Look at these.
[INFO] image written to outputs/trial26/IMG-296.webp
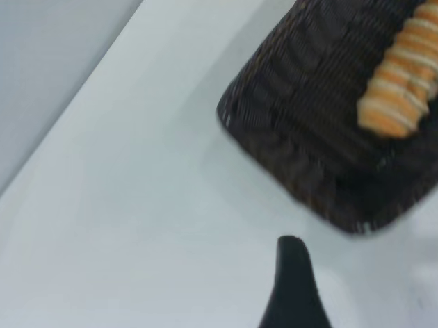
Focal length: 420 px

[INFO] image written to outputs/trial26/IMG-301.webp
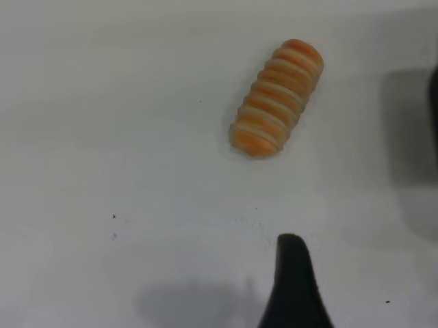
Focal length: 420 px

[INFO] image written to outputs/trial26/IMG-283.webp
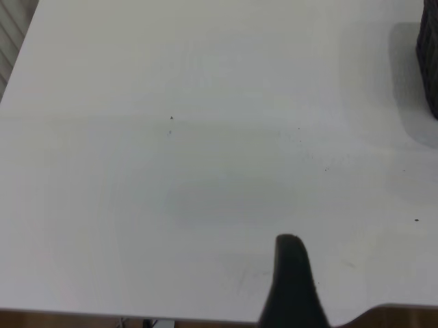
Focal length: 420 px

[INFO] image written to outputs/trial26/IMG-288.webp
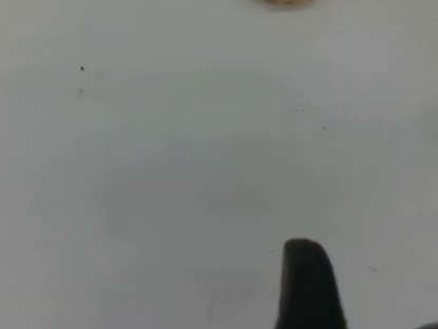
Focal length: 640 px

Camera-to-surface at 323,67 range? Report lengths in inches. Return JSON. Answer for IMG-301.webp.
{"result_in": 19.3}

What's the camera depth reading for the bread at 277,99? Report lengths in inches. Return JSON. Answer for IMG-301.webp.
{"result_in": 17.9}

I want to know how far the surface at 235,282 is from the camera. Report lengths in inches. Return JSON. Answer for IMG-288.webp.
{"result_in": 16.8}

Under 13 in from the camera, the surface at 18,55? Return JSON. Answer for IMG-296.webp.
{"result": false}

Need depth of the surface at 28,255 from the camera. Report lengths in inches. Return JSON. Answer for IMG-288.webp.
{"result_in": 17.1}

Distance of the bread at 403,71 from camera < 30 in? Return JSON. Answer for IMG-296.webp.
{"result": true}

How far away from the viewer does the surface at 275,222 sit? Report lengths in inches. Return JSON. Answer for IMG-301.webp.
{"result_in": 17.8}

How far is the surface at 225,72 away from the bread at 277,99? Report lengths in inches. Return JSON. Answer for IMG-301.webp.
{"result_in": 3.5}

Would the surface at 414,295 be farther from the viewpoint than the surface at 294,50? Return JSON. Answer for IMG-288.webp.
{"result": false}

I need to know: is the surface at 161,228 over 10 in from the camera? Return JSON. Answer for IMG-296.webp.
{"result": true}

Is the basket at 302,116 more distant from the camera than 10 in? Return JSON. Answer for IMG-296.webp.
{"result": true}

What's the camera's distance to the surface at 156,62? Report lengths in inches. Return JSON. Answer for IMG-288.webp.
{"result_in": 19.7}

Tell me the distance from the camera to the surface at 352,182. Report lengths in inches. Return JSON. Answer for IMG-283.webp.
{"result_in": 18.4}

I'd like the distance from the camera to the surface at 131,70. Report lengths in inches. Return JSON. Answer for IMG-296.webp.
{"result_in": 22.3}

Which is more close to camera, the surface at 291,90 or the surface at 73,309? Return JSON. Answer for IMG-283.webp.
{"result": "surface at 73,309"}

